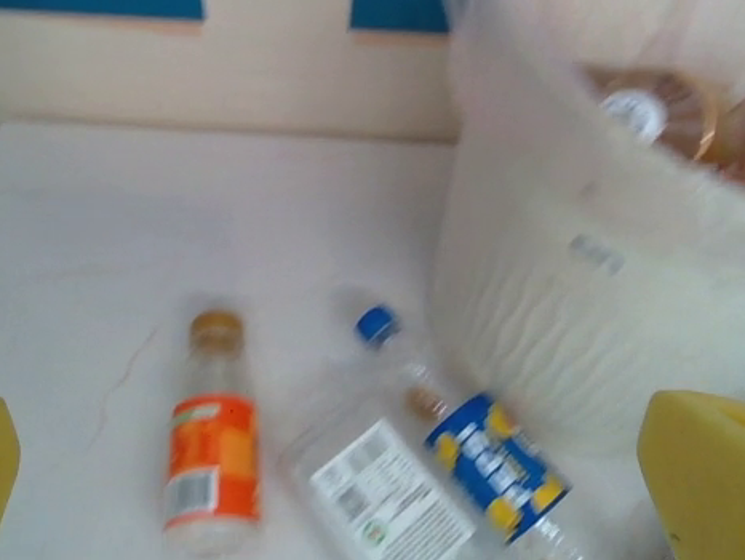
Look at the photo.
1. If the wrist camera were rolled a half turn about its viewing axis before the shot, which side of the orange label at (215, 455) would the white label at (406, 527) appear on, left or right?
left
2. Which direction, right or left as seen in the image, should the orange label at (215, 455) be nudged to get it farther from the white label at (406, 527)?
left
